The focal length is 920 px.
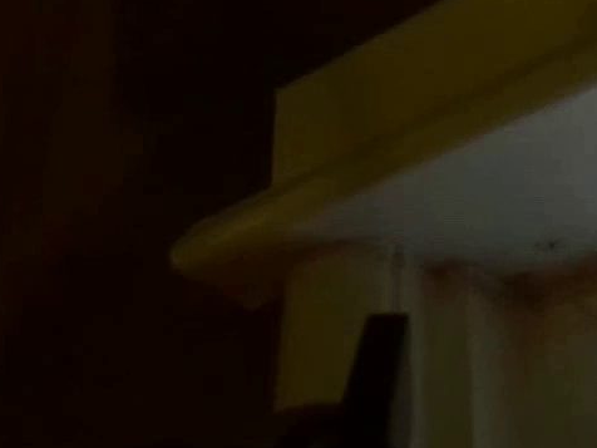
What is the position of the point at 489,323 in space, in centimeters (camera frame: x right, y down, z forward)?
(6.8, 3.6, 32.5)

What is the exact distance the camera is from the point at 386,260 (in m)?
0.316

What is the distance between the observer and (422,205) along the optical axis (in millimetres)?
293

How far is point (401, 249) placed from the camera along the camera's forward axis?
32.0cm

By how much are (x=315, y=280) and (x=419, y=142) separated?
7.0 centimetres

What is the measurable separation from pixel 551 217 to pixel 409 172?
5.7cm

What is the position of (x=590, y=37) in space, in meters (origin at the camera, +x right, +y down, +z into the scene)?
(0.079, -0.051, 0.242)

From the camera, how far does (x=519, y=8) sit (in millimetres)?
287

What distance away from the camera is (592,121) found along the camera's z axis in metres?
0.250

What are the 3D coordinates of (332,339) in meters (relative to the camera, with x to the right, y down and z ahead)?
(0.012, 0.038, 0.306)

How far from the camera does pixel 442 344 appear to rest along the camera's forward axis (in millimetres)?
312

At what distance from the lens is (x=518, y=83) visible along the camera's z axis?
0.250 metres

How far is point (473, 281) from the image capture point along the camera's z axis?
0.327 metres

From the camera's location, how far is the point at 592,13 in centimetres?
25.7
